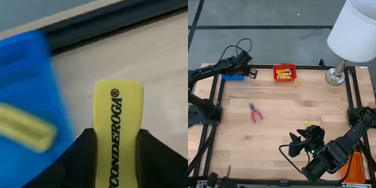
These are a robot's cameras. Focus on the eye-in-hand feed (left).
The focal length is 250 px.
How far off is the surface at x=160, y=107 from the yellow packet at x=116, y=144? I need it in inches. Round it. 5
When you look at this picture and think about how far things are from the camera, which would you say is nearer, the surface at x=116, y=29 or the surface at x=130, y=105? surface at x=130, y=105
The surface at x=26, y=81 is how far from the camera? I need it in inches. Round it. 9
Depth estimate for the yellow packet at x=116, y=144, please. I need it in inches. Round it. 4
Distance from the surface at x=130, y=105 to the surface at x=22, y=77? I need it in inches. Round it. 5
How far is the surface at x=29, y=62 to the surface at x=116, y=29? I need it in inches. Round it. 3
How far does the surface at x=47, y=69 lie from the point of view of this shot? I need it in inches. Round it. 7
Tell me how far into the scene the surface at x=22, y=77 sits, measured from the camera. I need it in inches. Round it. 8
